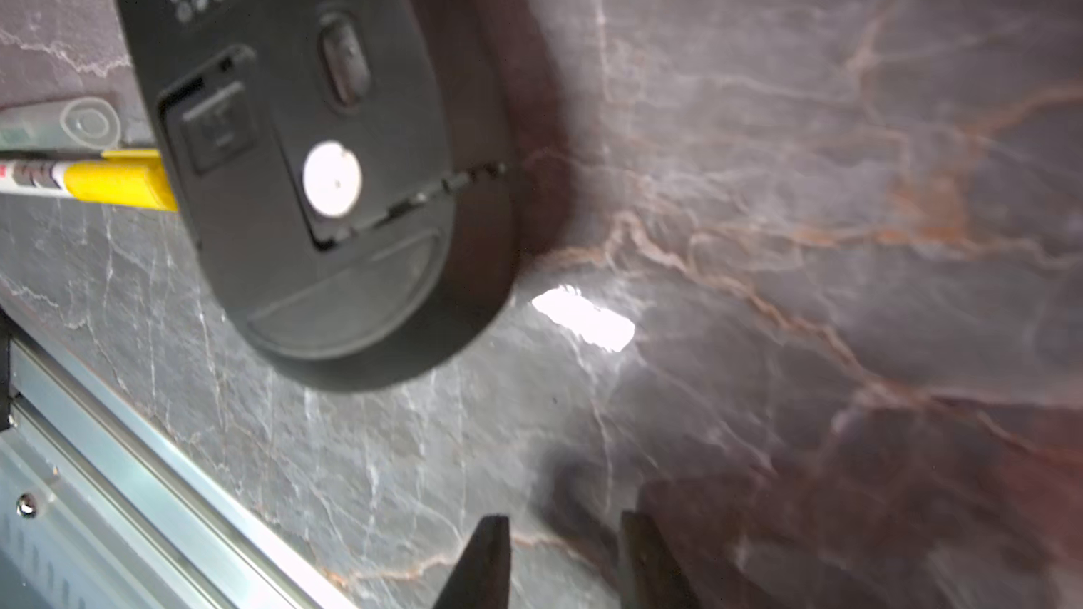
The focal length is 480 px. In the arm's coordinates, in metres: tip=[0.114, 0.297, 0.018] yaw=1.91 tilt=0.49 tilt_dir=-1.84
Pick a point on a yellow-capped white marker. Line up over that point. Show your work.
Yellow-capped white marker: at (68, 180)
Spot straight below the gripper: (578, 510)
Error right in the image ≈ -0.148 m
Error up in the image ≈ 0.063 m
Image right, in the arm's axes = (cos(yaw), sin(yaw)) = (cos(1.91), sin(1.91)) = (-0.333, 0.943)
Image up, in the arm's axes = (-sin(yaw), cos(yaw)) = (-0.943, -0.333)
Move = error right × image right + error up × image up = -0.148 × (-0.333, 0.943) + 0.063 × (-0.943, -0.333) = (-0.010, -0.161) m
New position = tip + move = (0.114, 0.297) + (-0.010, -0.161) = (0.104, 0.136) m
Distance to move = √((-0.010)² + (-0.161)²) = 0.161 m
Lined up to begin with (within 0.02 m)? 0.161 ≥ 0.02, so no
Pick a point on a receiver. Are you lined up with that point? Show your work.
Receiver: at (218, 126)
Spot straight below the gripper: (578, 510)
Error right in the image ≈ -0.052 m
Error up in the image ≈ 0.073 m
Image right, in the arm's axes = (cos(yaw), sin(yaw)) = (cos(1.91), sin(1.91)) = (-0.333, 0.943)
Image up, in the arm's axes = (-sin(yaw), cos(yaw)) = (-0.943, -0.333)
Move = error right × image right + error up × image up = -0.052 × (-0.333, 0.943) + 0.073 × (-0.943, -0.333) = (-0.052, -0.073) m
New position = tip + move = (0.114, 0.297) + (-0.052, -0.073) = (0.062, 0.224) m
Distance to move = √((-0.052)² + (-0.073)²) = 0.090 m
Lined up (within 0.02 m)? 0.090 ≥ 0.02, so no
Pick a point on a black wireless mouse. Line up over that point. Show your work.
Black wireless mouse: at (393, 147)
Spot straight below the gripper: (578, 510)
Error right in the image ≈ -0.018 m
Error up in the image ≈ 0.070 m
Image right, in the arm's axes = (cos(yaw), sin(yaw)) = (cos(1.91), sin(1.91)) = (-0.333, 0.943)
Image up, in the arm's axes = (-sin(yaw), cos(yaw)) = (-0.943, -0.333)
Move = error right × image right + error up × image up = -0.018 × (-0.333, 0.943) + 0.070 × (-0.943, -0.333) = (-0.060, -0.040) m
New position = tip + move = (0.114, 0.297) + (-0.060, -0.040) = (0.054, 0.257) m
Distance to move = √((-0.060)² + (-0.040)²) = 0.072 m
Lined up to begin with (within 0.02 m)? 0.072 ≥ 0.02, so no
